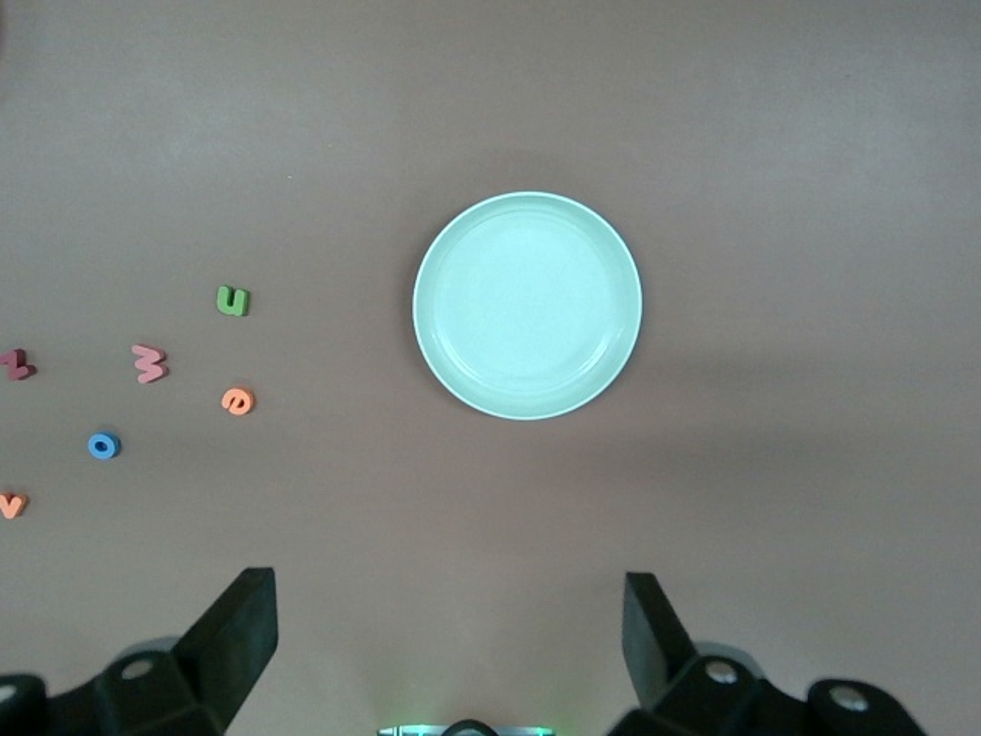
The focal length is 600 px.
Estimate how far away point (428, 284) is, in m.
0.517
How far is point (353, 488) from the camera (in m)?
0.580
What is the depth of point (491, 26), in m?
0.481
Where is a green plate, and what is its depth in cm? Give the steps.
Pixel: (529, 304)
Opposite edges: (413, 305), (641, 305)
Size in the image = 641 - 413 = 228 px
Real size: about 19.8 cm
Depth = focal length * real size / size in the image = 600 * 19.8 / 228 = 52.1 cm
